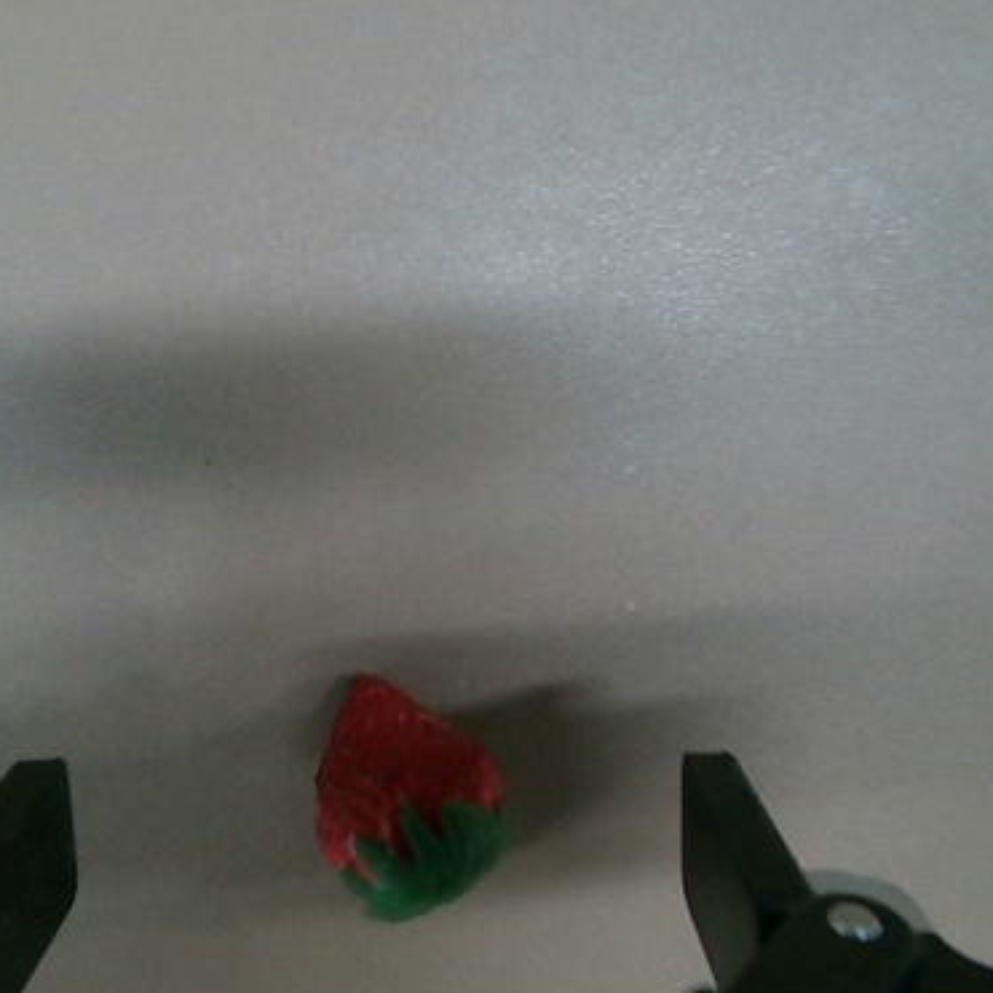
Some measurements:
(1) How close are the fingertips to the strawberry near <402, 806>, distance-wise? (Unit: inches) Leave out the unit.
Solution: 0.3
